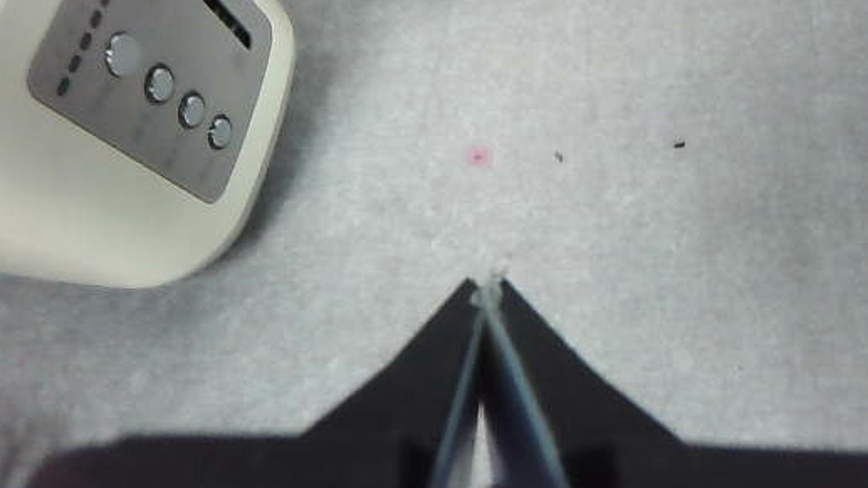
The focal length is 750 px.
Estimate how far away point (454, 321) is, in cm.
11.0
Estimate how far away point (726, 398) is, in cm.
29.2
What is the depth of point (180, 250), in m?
0.29
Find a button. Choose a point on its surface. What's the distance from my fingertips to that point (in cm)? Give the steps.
Where the fingertips would meet: at (497, 292), depth ≈ 13.4 cm
Button: at (123, 56), depth ≈ 23.5 cm
Ahead = object depth − fingertip depth = 23.5 − 13.4 = 10.1 cm
Right of the fingertips ≈ -11.6 cm
Down from the fingertips ≈ -5.4 cm
Total distance = √(ahead² + right² + down²) = √(10.1² + (-11.6)² + (-5.4)²) = 16.3 cm
